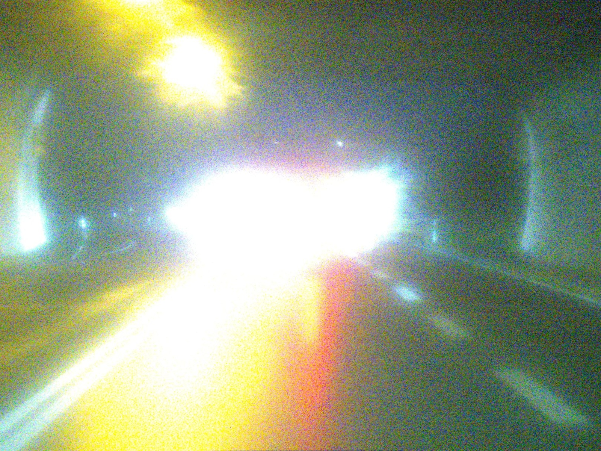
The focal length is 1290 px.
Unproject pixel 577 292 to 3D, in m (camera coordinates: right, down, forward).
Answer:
(4.89, 1.17, 22.66)

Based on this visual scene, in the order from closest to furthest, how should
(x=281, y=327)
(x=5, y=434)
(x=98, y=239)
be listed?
(x=5, y=434)
(x=281, y=327)
(x=98, y=239)

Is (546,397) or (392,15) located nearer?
(546,397)

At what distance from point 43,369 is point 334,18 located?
14.7 metres

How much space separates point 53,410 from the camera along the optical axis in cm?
956

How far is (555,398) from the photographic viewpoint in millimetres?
10176

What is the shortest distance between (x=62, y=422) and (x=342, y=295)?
1949cm

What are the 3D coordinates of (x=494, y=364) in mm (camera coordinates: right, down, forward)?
(1877, 1337, 12433)

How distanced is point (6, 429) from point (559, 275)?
18938 millimetres

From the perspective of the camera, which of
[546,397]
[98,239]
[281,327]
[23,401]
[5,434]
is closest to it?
[5,434]

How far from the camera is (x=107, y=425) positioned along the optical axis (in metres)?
9.34

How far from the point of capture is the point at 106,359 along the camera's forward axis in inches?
499

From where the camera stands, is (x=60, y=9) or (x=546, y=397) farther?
(x=60, y=9)

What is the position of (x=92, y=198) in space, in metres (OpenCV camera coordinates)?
(-8.87, -1.15, 55.11)

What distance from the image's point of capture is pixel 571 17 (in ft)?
72.9

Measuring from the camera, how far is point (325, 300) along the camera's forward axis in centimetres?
2851

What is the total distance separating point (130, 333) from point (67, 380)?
396cm

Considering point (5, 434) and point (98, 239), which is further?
point (98, 239)

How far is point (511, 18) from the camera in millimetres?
22326

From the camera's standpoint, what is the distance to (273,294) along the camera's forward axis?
93.2 feet

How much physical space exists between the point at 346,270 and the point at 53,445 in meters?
20.1

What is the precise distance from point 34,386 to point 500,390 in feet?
12.5

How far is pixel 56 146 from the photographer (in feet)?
116
